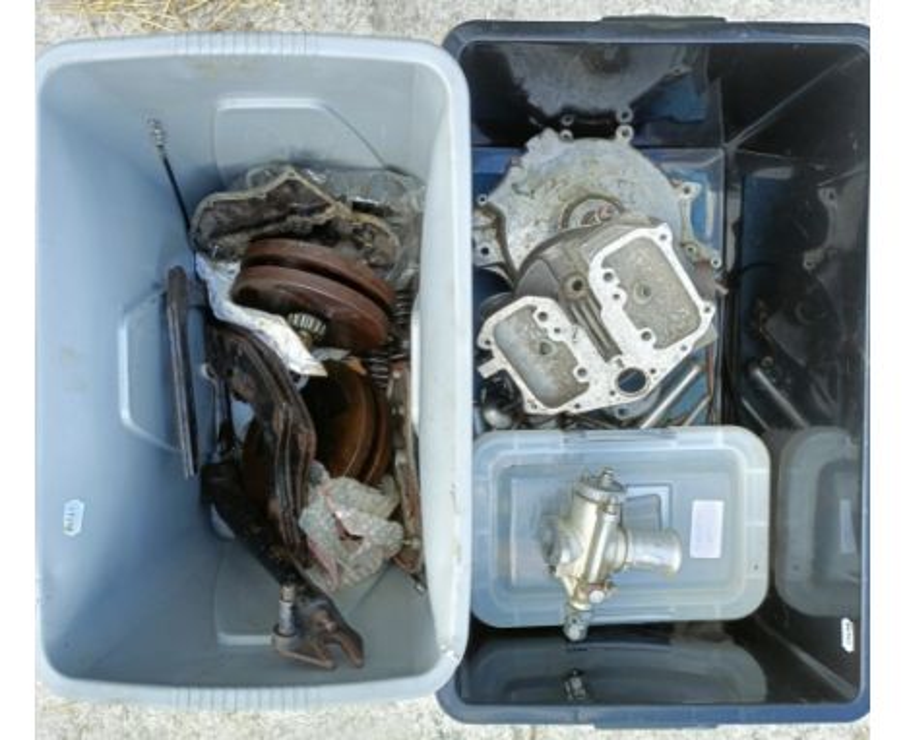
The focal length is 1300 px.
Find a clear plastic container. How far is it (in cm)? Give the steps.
Location: (659, 496)
Edges: (473, 527), (768, 516)
Apparent size = sqrt((768 - 473)^2 + (527 - 516)^2) = 295 px
True size: about 28.9 cm
Distance = focal length * true size / apparent size = 1300 * 28.9 / 295 = 127.4 cm
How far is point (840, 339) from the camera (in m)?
1.214
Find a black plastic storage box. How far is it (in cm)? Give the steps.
Location: (764, 332)
Edges: (712, 24), (723, 721)
Apparent size = sqrt((723 - 712)^2 + (721 - 24)^2) = 697 px
True size: about 66.6 cm
Distance = focal length * true size / apparent size = 1300 * 66.6 / 697 = 124.2 cm
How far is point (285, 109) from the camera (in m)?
1.097
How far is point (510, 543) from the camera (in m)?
1.275
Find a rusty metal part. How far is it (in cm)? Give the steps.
Location: (272, 419)
Edges: (237, 328), (301, 555)
Apparent size = sqrt((301 - 237)^2 + (555 - 328)^2) = 236 px
True size: about 21.1 cm
Distance = focal length * true size / apparent size = 1300 * 21.1 / 236 = 116.2 cm
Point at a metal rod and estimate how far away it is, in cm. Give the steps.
Location: (169, 169)
Edges: (154, 119), (188, 231)
Apparent size = sqrt((188 - 154)^2 + (231 - 119)^2) = 117 px
True size: about 10.0 cm
Distance = focal length * true size / apparent size = 1300 * 10.0 / 117 = 111.1 cm
